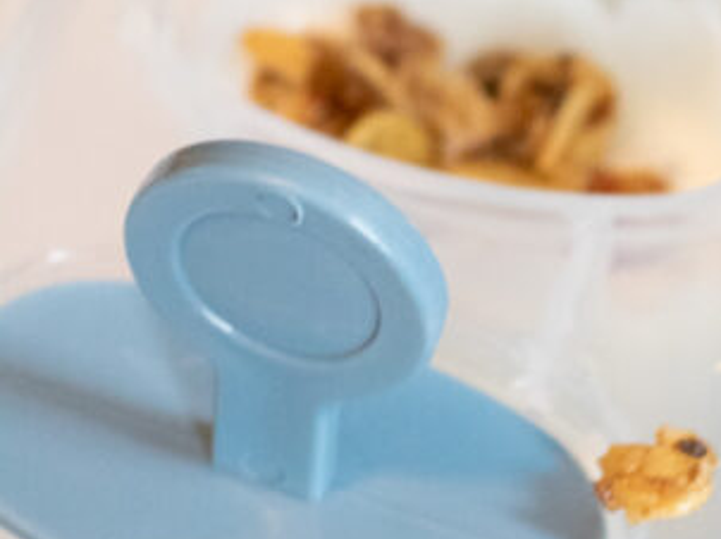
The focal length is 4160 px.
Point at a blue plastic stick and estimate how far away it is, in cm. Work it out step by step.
Pixel: (285, 296)
Opposite edges: (208, 141), (330, 482)
Apparent size = √((330 − 208)² + (482 − 141)²) = 362 px
Actual size ≈ 2.9 cm
Distance from the camera = focal length × actual size / apparent size = 4160 × 2.9 / 362 = 33.3 cm
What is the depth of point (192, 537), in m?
0.346
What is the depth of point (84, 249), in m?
0.370
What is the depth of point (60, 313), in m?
0.356
